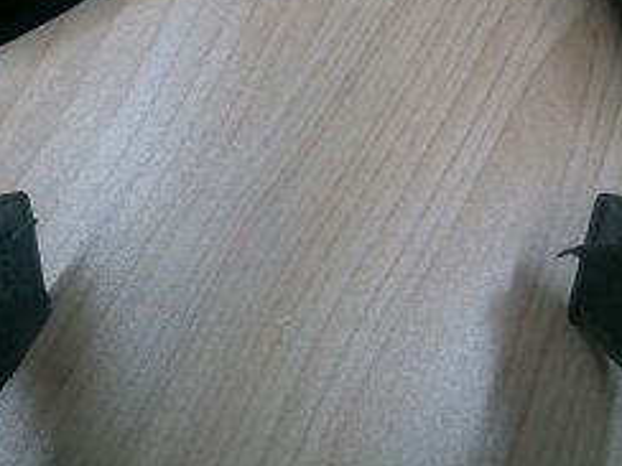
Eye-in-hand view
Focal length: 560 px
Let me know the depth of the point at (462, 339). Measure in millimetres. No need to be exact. About 97 mm.
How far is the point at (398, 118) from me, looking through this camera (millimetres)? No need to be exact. About 114 mm.
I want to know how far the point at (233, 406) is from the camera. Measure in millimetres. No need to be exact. About 90 mm.
